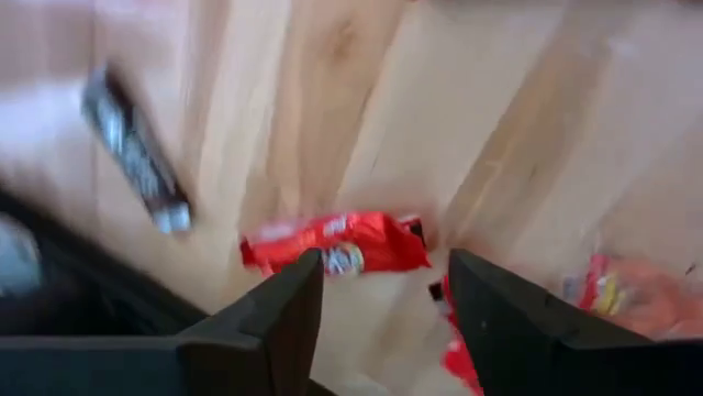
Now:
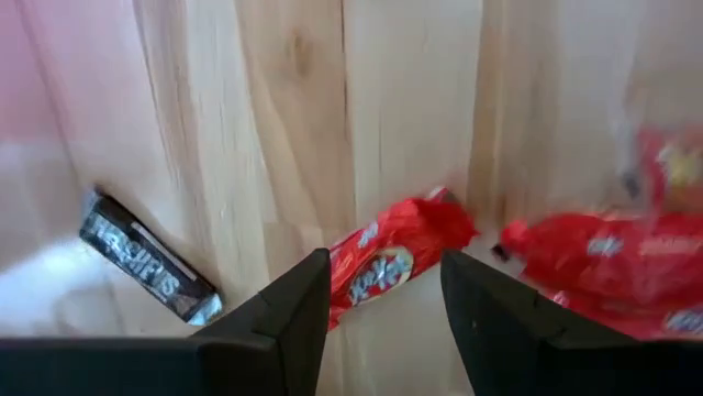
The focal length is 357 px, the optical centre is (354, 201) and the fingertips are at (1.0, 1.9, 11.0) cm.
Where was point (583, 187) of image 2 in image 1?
[534, 270]
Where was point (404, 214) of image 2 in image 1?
[372, 225]
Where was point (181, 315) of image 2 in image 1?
[150, 209]
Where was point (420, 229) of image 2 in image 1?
[379, 242]
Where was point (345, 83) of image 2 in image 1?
[373, 82]
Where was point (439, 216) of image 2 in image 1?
[400, 239]
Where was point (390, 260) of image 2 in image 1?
[344, 254]
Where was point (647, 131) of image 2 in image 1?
[601, 255]
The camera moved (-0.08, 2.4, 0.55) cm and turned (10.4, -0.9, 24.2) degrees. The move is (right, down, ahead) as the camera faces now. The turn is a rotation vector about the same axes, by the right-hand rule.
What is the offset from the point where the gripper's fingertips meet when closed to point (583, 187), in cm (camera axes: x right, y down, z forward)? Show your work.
In image 1: (534, 270)
Lens distortion: small
Corrected for the turn = (534, 270) rotated by (-10.4, 0.9, -24.2) degrees = (574, 253)
Shift in y = 253 - 187 = 66 px
Pixels from centre = 253 - 201 = 52 px
Depth = (focal length * move down - pixels from centre * move ahead) / shift = (357 * 2.4 - 52 * 0.55) / 66 = (856.8 - 28.6) / 66 = 828.2 / 66 = 12.5 cm
Right of the camera = (x - centre x) * depth / focal length = (583 - 354) * 12.5 / 357 = 8.0 cm
Down from the camera = (y - centre y) * depth / focal length = (187 - 201) * 12.5 / 357 = -0.5 cm
From the fingertips = (right, down, depth) - fingertips = (8.0, -0.5, 12.5) - (1.0, 1.9, 11.0) = (7.0, -2.4, 1.5) cm
Is that point where the fingertips would close? no
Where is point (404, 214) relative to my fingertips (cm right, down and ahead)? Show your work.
In image 1: (372, 225)
Lens distortion: small
Corrected for the turn = (372, 225) rotated by (-10.4, 0.9, -24.2) degrees = (400, 279)
Shift in y = 279 - 214 = 65 px
Pixels from centre = 279 - 201 = 78 px
Depth = (focal length * move down - pixels from centre * move ahead) / shift = (357 * 2.4 - 78 * 0.55) / 65 = (856.8 - 42.9) / 65 = 813.9 / 65 = 12.5 cm
Right of the camera = (x - centre x) * depth / focal length = (404 - 354) * 12.5 / 357 = 1.8 cm
Down from the camera = (y - centre y) * depth / focal length = (214 - 201) * 12.5 / 357 = 0.5 cm
From the fingertips = (right, down, depth) - fingertips = (1.8, 0.5, 12.5) - (1.0, 1.9, 11.0) = (0.8, -1.4, 1.5) cm
Is that point where the fingertips would close? no
